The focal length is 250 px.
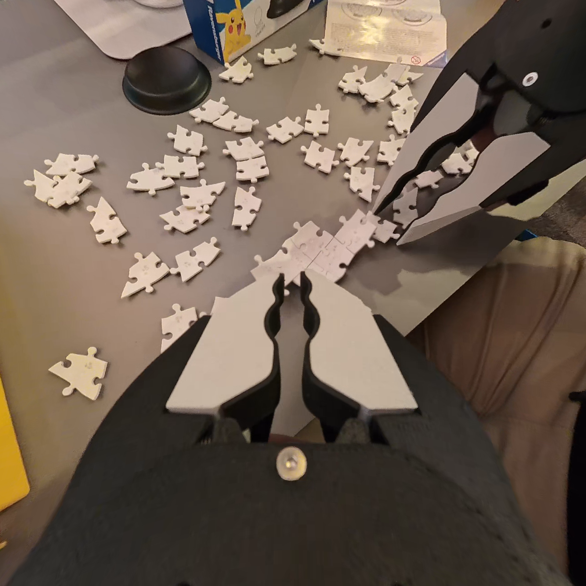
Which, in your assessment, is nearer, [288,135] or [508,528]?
[508,528]

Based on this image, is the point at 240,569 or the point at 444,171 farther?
the point at 444,171

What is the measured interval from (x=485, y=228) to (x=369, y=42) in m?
0.268

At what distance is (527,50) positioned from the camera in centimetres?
13.2

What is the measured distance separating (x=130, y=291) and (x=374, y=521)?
21.2cm

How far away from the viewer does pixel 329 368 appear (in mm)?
73

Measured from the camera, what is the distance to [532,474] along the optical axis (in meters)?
0.188

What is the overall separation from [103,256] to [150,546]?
22.5 centimetres

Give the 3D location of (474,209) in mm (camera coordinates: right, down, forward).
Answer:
(123, -56, 167)

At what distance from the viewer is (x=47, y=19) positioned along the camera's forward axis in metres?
0.283

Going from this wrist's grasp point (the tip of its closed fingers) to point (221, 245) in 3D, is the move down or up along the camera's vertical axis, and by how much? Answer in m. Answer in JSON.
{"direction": "up", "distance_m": 0.031}

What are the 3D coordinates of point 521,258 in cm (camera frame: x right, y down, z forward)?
(26.0, -4.0, 28.0)

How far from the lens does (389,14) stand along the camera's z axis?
312 mm

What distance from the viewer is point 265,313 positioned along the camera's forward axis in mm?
95

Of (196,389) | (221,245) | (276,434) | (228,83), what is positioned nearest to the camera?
(196,389)

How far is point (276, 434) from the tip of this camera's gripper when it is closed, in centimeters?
11.4

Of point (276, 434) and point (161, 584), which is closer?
point (161, 584)

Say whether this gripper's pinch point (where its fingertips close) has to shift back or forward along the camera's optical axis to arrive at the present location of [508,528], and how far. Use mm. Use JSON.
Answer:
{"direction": "back", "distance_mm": 99}

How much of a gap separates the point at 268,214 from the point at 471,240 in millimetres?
189

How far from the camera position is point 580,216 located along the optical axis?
106.6 centimetres

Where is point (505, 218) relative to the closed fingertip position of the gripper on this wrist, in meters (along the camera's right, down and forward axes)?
(0.204, -0.061, 0.093)

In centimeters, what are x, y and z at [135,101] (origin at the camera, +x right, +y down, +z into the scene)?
(-16.0, -19.5, 25.0)

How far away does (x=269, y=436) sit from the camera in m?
0.172

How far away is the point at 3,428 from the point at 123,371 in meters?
0.073

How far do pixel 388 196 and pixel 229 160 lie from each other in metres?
0.154

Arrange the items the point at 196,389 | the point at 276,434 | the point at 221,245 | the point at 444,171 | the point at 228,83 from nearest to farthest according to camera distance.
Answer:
the point at 196,389, the point at 276,434, the point at 221,245, the point at 444,171, the point at 228,83

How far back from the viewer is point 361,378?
7.0 centimetres
